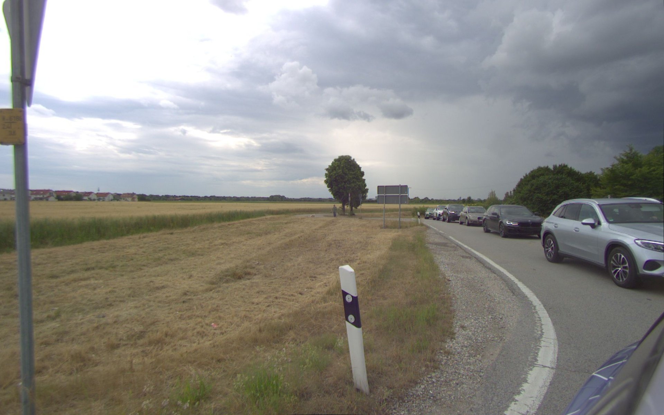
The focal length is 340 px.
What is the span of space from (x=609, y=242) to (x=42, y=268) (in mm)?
12292

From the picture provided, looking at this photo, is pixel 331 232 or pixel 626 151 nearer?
pixel 331 232

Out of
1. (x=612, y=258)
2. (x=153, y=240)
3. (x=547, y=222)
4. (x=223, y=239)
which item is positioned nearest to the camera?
(x=612, y=258)

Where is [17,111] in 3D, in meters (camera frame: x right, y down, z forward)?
(-1.75, -0.50, 1.94)

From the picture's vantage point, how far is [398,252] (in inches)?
429

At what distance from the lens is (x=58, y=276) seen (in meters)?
7.45

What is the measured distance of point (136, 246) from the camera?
12.1 m

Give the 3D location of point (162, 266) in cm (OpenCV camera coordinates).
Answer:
(-412, 152, 858)

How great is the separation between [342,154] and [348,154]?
89 cm

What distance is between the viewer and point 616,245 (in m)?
6.61

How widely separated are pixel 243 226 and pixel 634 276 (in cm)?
2114

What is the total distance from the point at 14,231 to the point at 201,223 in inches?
509

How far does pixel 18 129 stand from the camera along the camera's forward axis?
1930 millimetres

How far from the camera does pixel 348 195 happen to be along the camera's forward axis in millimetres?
48271

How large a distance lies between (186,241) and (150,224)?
743cm

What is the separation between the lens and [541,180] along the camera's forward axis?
46274mm

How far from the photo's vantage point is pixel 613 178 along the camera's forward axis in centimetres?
2955

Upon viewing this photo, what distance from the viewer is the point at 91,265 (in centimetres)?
849

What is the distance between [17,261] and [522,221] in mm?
17616

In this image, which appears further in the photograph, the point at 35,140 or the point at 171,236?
the point at 171,236

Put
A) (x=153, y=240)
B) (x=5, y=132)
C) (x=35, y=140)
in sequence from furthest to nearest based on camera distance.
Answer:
(x=153, y=240) → (x=35, y=140) → (x=5, y=132)

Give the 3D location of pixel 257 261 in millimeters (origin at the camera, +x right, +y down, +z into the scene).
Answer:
(-1888, 1483, 9182)

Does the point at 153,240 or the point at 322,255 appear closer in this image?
the point at 322,255
